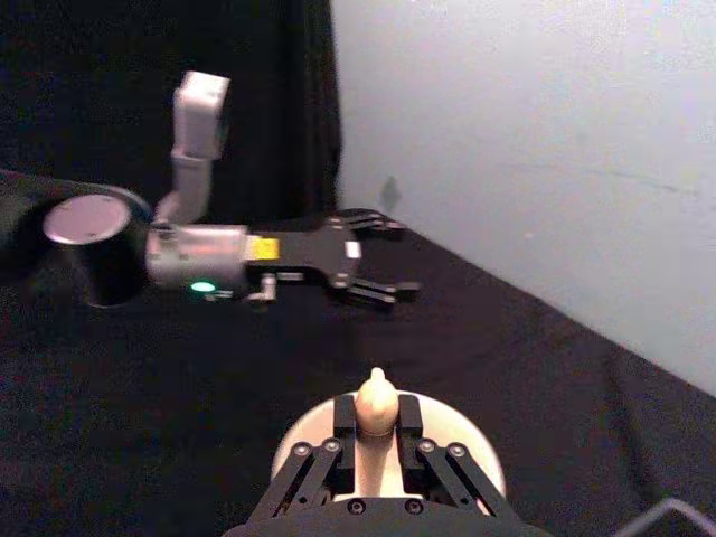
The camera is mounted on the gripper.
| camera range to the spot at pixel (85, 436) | 36.6 centimetres. |
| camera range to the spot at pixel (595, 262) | 49.1 centimetres. |
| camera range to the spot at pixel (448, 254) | 69.9 centimetres. |
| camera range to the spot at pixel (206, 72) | 84.9 centimetres. |
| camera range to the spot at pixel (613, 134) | 44.2 centimetres. |
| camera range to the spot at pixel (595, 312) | 50.5 centimetres. |
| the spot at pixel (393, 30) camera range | 72.1 centimetres. |
